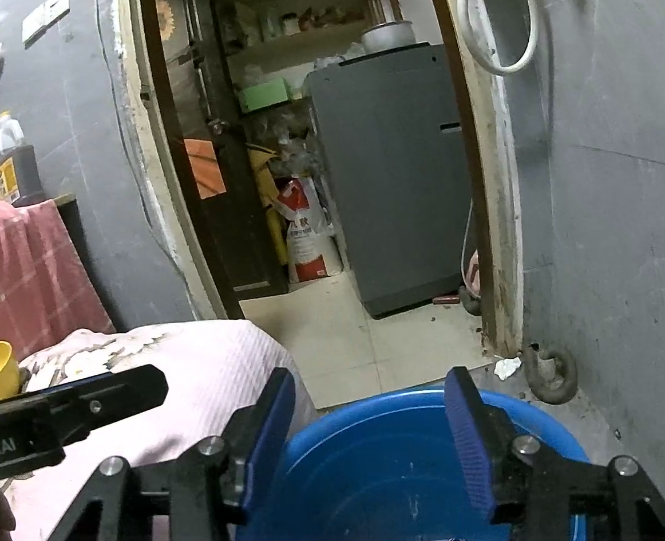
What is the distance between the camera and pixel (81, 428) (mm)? 90 mm
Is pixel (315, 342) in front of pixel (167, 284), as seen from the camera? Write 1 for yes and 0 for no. 0
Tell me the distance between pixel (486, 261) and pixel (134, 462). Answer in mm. 846 mm
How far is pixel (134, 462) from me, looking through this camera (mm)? 184 mm
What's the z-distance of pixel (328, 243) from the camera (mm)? 1674 mm
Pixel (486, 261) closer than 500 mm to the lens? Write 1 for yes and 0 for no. 0
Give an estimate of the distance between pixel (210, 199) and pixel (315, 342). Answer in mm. 792 mm
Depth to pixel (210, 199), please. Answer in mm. 1484 mm
